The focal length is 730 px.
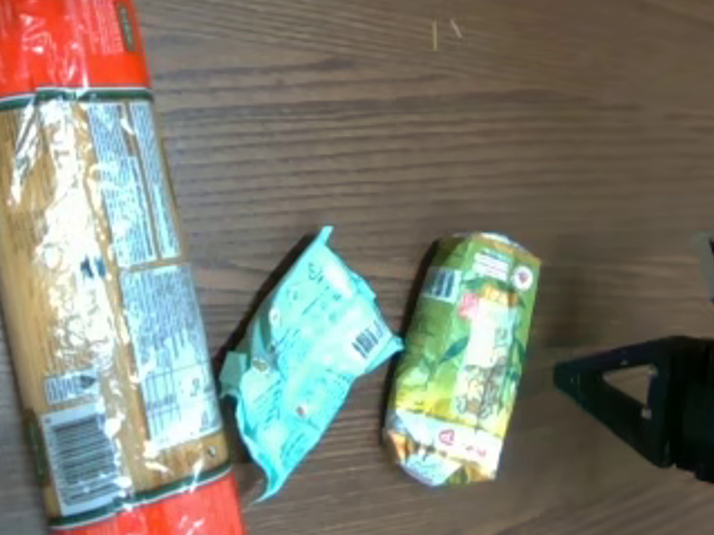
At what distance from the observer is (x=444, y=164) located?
1.519ft

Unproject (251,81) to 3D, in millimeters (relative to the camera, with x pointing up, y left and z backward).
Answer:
(103, 59, -397)

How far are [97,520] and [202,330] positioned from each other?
0.312ft

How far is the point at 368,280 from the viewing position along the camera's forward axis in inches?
16.73

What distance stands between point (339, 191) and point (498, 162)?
0.126 metres

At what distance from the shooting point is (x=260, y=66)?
15.76 inches

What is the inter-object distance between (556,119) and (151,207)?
12.32 inches

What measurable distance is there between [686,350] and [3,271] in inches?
12.76

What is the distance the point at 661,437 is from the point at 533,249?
6.34 inches

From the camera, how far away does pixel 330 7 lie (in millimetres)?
428

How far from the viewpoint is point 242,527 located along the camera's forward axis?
0.350 meters

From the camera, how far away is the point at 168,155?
369 millimetres

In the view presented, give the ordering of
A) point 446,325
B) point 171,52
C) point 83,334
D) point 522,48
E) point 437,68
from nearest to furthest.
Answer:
point 83,334, point 171,52, point 446,325, point 437,68, point 522,48

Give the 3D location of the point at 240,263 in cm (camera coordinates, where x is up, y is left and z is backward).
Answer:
(0.3, 6.2, -38.4)

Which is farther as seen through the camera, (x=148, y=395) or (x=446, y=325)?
(x=446, y=325)

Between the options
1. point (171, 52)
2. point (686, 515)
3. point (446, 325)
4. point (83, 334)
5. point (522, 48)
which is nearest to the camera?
point (83, 334)

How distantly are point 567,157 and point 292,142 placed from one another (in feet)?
0.718

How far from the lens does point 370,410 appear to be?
0.419 m

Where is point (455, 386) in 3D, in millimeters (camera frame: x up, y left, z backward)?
(-64, -53, -399)

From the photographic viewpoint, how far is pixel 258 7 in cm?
40.3

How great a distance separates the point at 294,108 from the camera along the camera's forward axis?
0.409 m

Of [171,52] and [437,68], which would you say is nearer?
[171,52]

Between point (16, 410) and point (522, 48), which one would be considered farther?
point (522, 48)
